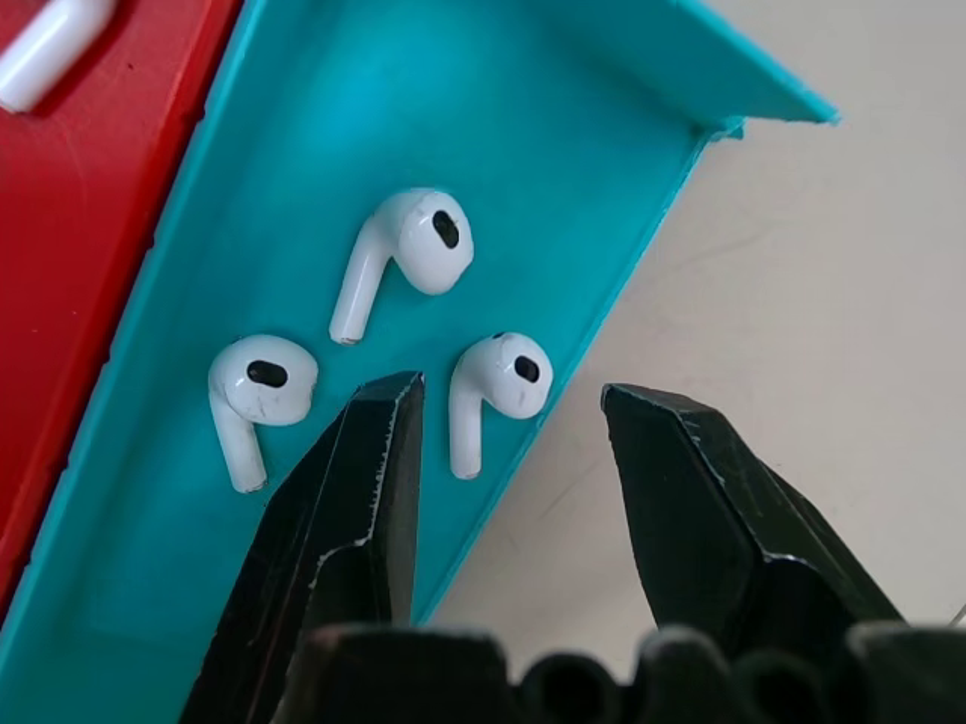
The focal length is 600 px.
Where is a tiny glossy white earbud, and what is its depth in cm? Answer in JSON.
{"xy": [504, 370], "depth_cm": 11.0}
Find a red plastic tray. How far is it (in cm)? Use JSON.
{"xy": [88, 165], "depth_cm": 8.9}
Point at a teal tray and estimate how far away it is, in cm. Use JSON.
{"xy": [565, 116], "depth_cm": 11.1}
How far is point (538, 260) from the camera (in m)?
0.119
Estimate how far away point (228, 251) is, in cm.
10.5
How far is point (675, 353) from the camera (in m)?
0.131
